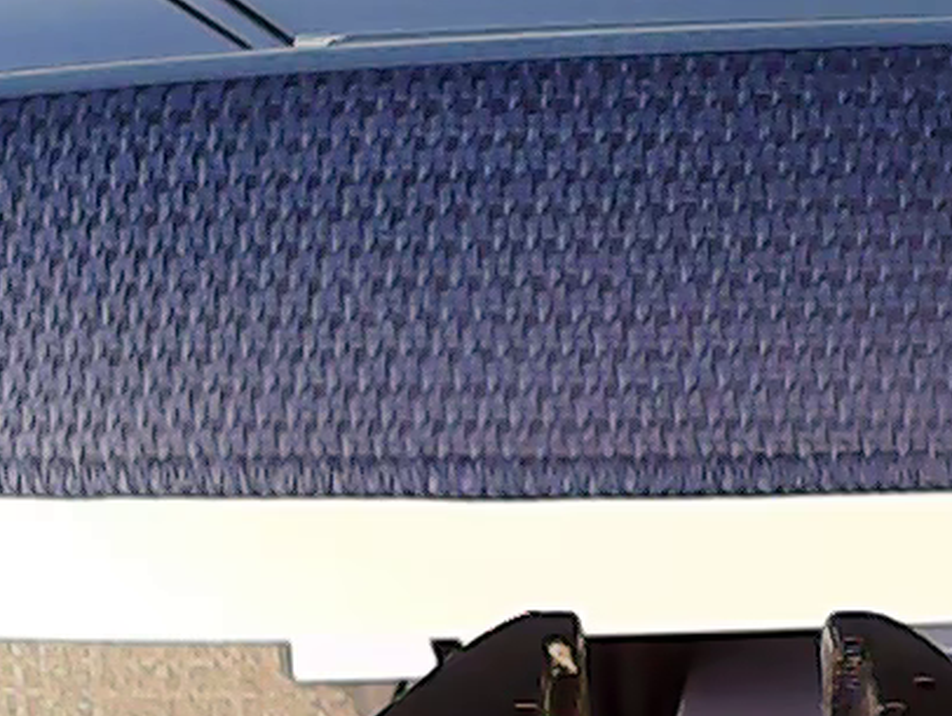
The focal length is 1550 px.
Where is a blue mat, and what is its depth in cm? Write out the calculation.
Position in the image: (636, 254)
Edges: (635, 57), (635, 496)
Size in pixels = 496 - 57 = 439 px
Real size ≈ 8.4 cm
Depth = focal length × real size / size in pixels = 1550 × 8.4 / 439 = 29.7 cm
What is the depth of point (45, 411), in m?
0.301
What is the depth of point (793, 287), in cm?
29.0
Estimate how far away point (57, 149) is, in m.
0.298
